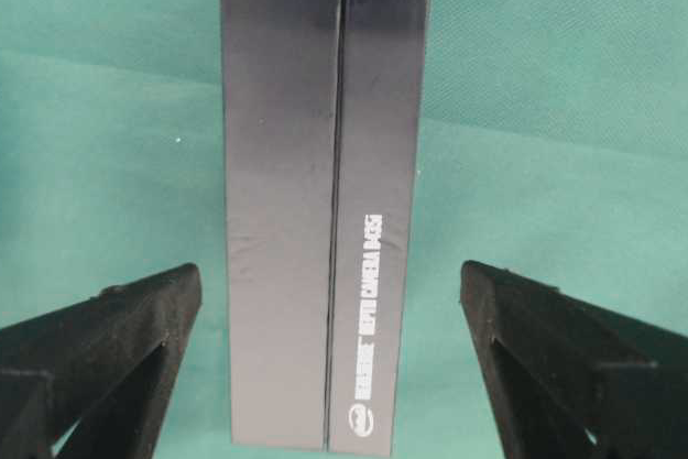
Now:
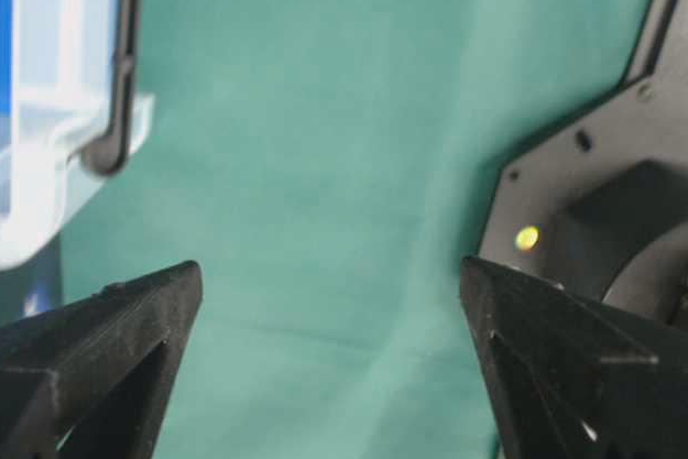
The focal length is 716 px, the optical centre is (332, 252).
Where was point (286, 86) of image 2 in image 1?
out of view
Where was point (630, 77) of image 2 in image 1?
out of view
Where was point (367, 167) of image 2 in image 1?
out of view
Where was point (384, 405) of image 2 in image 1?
out of view
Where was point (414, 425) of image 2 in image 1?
out of view
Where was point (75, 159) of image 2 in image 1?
out of view
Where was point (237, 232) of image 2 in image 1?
out of view
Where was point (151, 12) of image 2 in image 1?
out of view
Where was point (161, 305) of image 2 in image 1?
on the gripper
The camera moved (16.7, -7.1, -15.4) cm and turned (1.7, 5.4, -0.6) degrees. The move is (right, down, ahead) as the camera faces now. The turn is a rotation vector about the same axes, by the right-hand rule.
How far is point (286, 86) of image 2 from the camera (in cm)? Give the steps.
Match in image 1: out of view, so can't triangulate
Depth ≈ 39.2 cm
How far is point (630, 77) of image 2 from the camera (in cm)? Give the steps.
Match in image 1: out of view, so can't triangulate
Depth ≈ 38.5 cm
